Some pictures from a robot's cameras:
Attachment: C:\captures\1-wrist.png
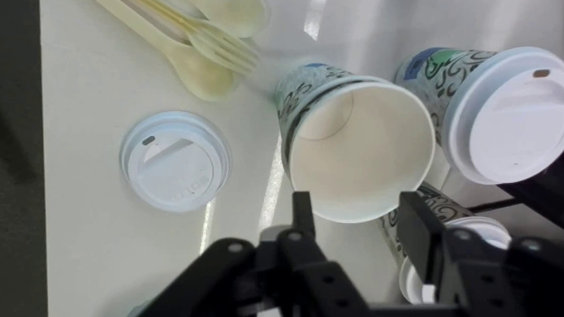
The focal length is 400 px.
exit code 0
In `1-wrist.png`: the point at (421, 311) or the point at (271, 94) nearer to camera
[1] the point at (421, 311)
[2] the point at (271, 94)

1

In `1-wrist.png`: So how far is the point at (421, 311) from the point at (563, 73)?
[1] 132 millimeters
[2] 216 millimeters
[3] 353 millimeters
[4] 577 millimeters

2

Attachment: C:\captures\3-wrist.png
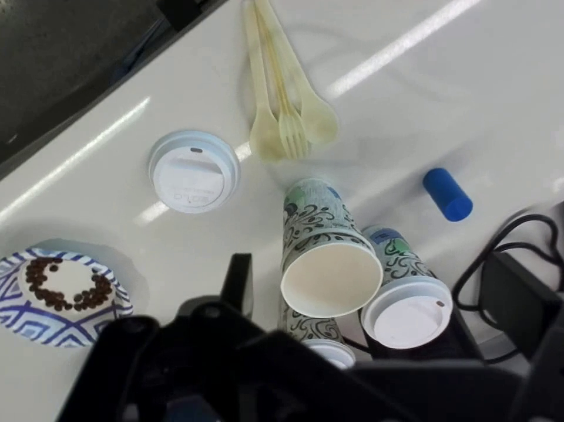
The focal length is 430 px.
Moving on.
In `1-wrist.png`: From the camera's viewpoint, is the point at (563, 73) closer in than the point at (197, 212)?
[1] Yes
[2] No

1

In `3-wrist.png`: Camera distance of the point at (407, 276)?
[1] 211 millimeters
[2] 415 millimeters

2

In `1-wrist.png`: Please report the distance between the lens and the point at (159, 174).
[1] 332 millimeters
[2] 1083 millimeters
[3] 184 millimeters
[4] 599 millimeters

1

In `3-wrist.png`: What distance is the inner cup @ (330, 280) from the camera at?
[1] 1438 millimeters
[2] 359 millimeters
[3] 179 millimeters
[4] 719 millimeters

2

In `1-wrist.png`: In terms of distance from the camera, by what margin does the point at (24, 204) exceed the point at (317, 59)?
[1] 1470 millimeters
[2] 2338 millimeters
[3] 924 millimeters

3

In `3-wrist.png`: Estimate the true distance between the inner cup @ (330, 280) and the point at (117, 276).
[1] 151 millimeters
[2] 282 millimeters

2

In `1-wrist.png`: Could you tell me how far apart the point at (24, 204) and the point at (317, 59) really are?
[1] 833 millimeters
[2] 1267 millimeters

2

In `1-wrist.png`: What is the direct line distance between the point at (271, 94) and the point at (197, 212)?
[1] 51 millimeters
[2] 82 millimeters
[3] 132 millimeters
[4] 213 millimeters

3

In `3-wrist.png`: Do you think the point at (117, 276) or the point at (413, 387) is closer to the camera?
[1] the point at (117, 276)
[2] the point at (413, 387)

2

